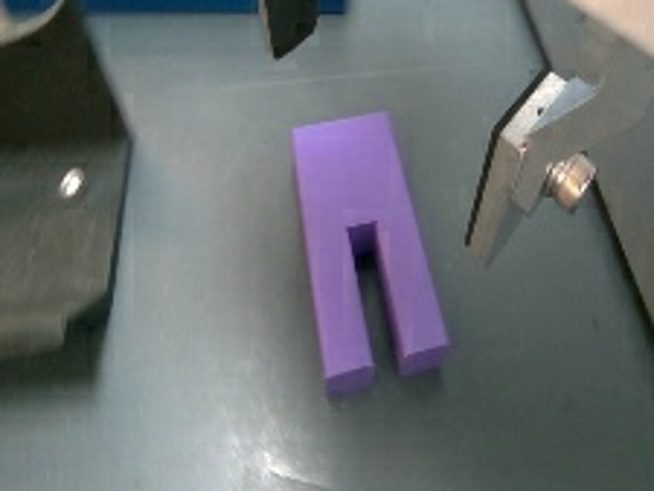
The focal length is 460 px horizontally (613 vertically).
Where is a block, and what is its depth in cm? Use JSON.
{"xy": [356, 199], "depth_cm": 21.6}
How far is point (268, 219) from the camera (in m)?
0.23
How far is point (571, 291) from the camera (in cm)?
22.1
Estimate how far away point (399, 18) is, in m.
0.30
